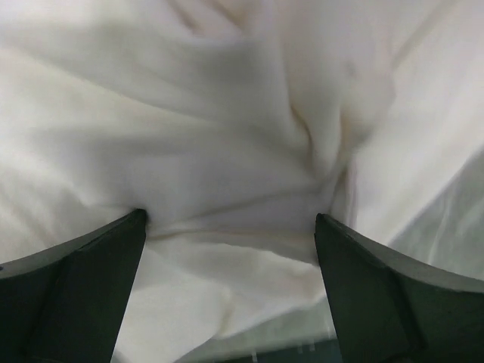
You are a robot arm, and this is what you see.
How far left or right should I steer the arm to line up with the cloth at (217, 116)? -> 0.5 cm left
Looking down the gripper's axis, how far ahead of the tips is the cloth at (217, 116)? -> 2.4 cm
